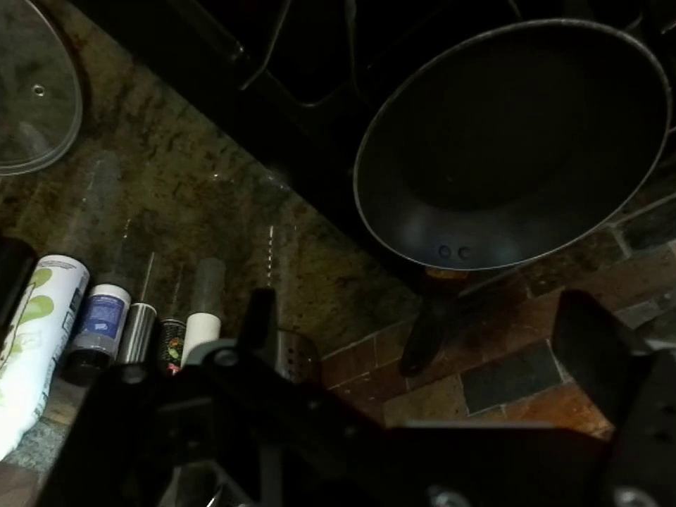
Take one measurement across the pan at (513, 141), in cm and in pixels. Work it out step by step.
True span ≈ 20.4 cm
Edges: (385, 248), (639, 42)
Span in the image = √((639 - 385)² + (248 - 42)²) = 327 px
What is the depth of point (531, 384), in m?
0.494
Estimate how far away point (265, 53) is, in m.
0.327
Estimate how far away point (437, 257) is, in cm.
41.5
